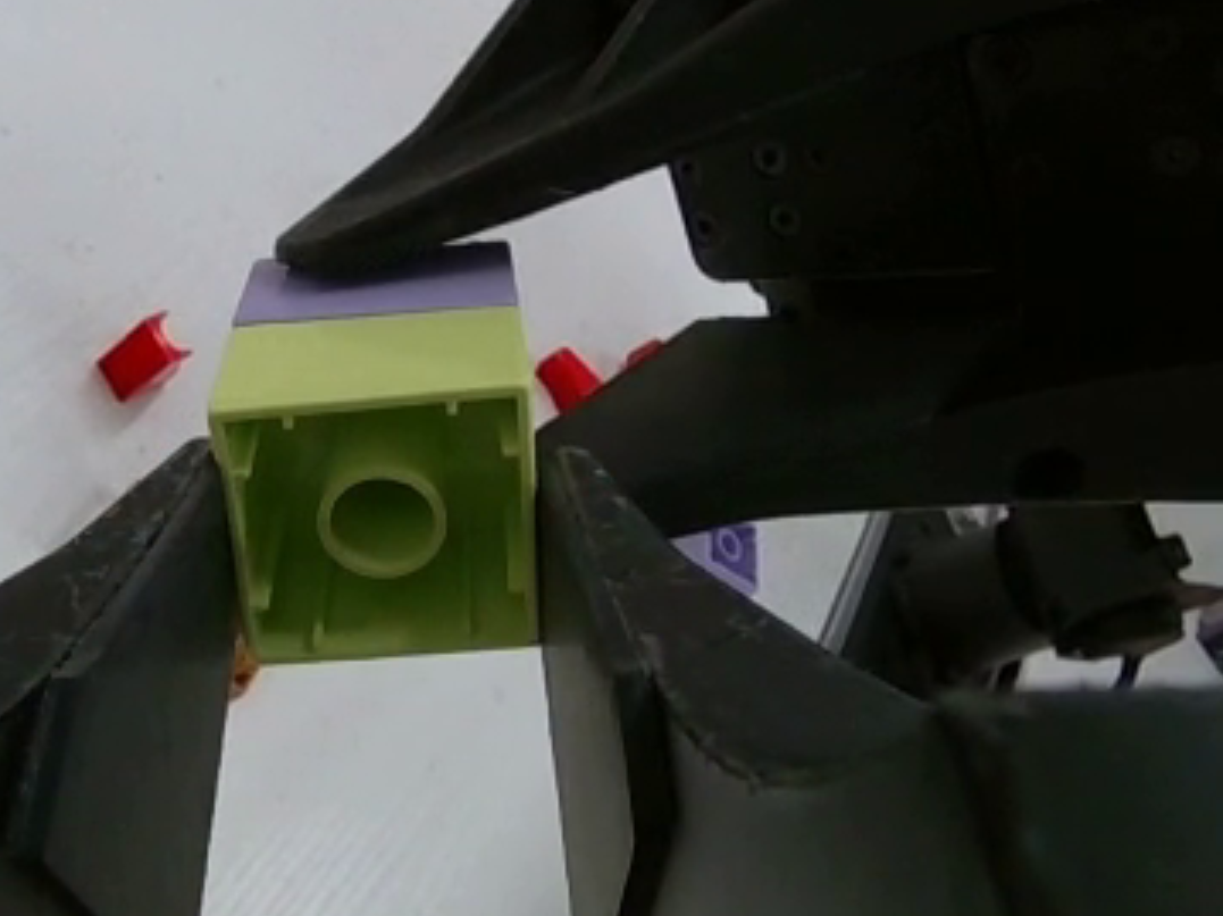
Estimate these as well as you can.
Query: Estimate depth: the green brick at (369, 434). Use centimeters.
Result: Approximately 13.5 centimeters.
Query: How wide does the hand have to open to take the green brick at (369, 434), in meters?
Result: I'd estimate 0.030 meters.
